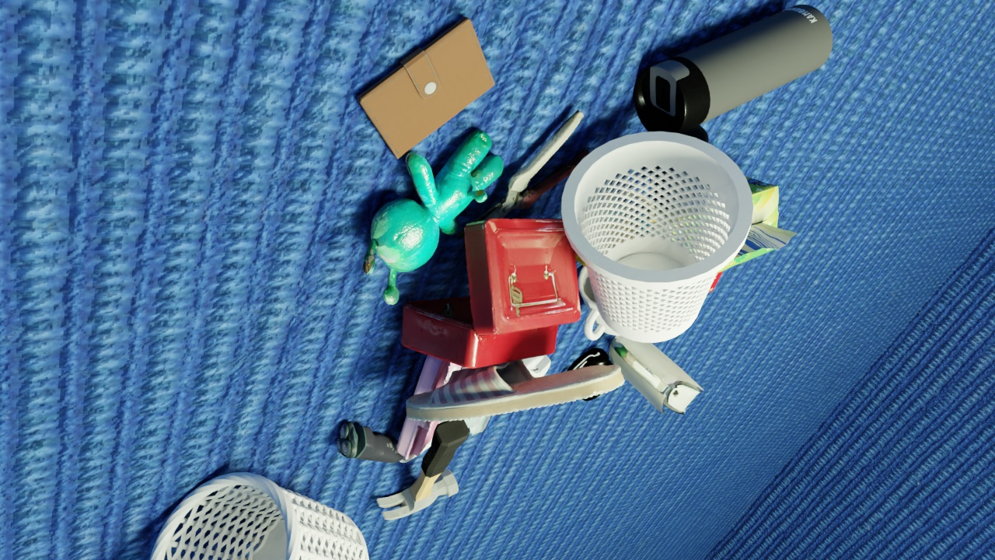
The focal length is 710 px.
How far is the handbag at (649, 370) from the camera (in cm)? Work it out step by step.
Edges: (613, 338), (687, 406)
Actual size parallel to the image plane ≈ 16.7 cm
Apparent size = sqrt((687 - 613)^2 + (406 - 338)^2) = 100 px
Distance = focal length * actual size / apparent size = 710 * 16.7 / 100 = 118.6 cm
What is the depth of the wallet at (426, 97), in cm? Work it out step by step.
Edges: (376, 129), (481, 48)
Actual size parallel to the image plane ≈ 12.1 cm
Apparent size = sqrt((481 - 376)^2 + (129 - 48)^2) = 133 px
Distance = focal length * actual size / apparent size = 710 * 12.1 / 133 = 64.6 cm
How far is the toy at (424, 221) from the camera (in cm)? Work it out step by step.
Edges: (485, 133), (365, 272)
Actual size parallel to the image plane ≈ 18.5 cm
Apparent size = sqrt((485 - 365)^2 + (272 - 133)^2) = 184 px
Distance = focal length * actual size / apparent size = 710 * 18.5 / 184 = 71.4 cm
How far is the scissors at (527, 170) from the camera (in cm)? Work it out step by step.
Edges: (581, 111), (471, 225)
Actual size parallel to the image plane ≈ 17.8 cm
Apparent size = sqrt((581 - 471)^2 + (225 - 111)^2) = 158 px
Distance = focal length * actual size / apparent size = 710 * 17.8 / 158 = 80.0 cm
